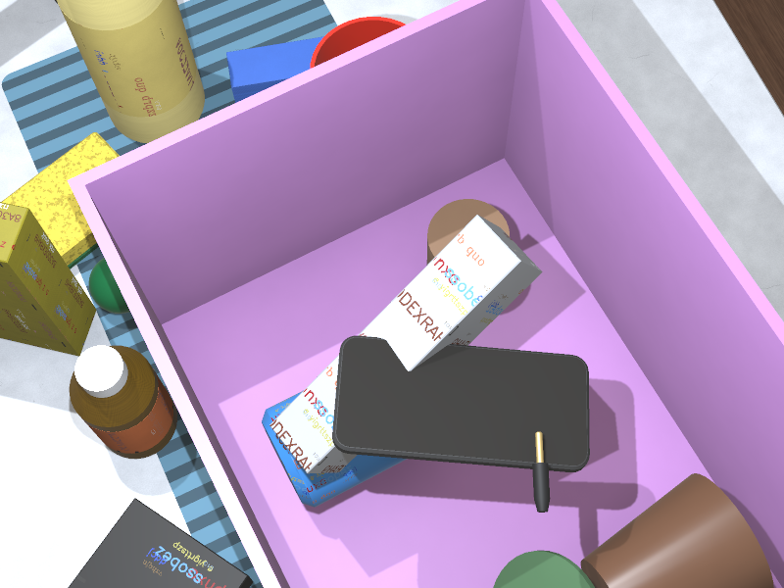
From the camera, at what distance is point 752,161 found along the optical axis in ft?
3.02

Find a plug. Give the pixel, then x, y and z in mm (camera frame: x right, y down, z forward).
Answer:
(541,477), at (82, 101, 669)

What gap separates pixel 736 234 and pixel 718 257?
25.8 centimetres

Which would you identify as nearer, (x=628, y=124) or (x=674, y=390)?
(x=628, y=124)

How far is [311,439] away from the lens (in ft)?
2.35

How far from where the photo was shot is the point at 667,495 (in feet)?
2.50

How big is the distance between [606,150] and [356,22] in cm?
22.0

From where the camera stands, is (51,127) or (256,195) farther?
(51,127)

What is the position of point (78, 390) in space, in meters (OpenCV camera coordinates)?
(-0.197, 0.061, 0.763)

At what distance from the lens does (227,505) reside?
604 millimetres

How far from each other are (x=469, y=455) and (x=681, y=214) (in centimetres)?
17.8

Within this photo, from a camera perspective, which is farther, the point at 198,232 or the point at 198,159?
the point at 198,232

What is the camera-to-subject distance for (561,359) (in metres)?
0.71

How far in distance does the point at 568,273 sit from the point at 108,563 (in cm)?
37.9

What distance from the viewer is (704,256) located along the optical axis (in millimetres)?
670

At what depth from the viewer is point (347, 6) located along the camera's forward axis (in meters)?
0.98

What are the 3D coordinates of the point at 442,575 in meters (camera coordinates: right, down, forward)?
(0.033, 0.187, 0.803)

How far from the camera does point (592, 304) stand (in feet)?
2.87

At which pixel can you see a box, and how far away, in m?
[417,328], 0.698 m
